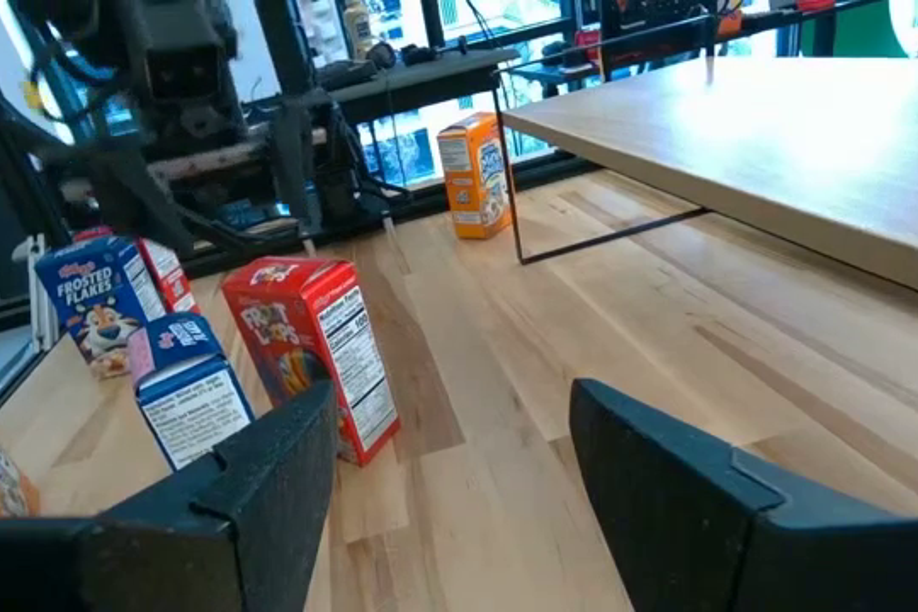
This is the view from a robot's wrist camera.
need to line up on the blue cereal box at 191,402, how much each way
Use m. Adjust 0.104 m to the left and 0.065 m down.
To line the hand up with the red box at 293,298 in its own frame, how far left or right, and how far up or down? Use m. To center the red box at 293,298 on the tool axis, the gripper moves 0.071 m to the left and 0.042 m down.
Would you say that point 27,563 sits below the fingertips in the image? Yes.
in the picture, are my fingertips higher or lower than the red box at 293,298 The fingertips are lower in the picture.
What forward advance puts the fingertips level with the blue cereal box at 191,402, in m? About 0.110 m.
